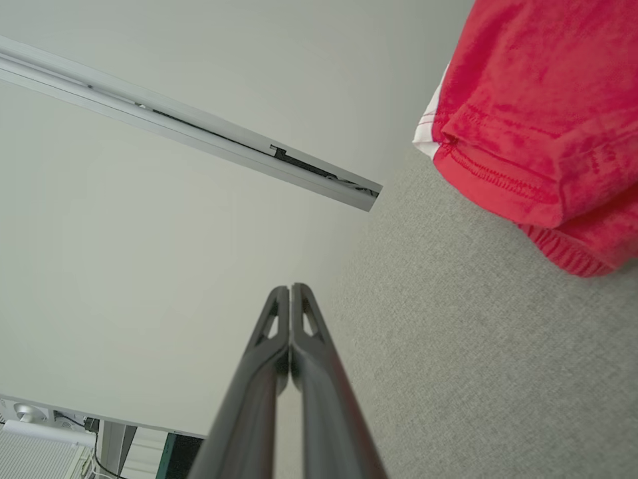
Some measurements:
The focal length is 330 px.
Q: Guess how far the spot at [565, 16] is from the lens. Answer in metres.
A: 0.16 metres
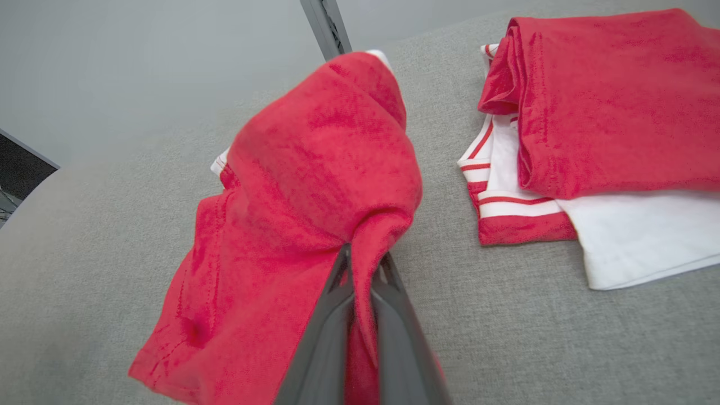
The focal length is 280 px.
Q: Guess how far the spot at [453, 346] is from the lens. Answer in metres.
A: 0.14 metres
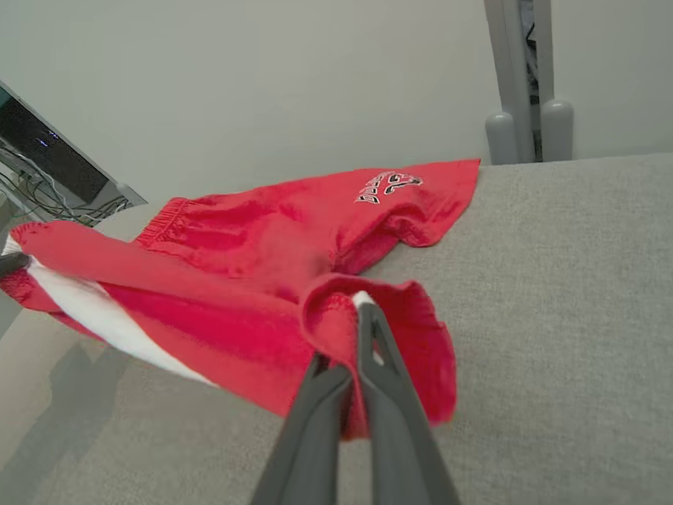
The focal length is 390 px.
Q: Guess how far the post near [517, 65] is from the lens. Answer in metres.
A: 0.49 metres
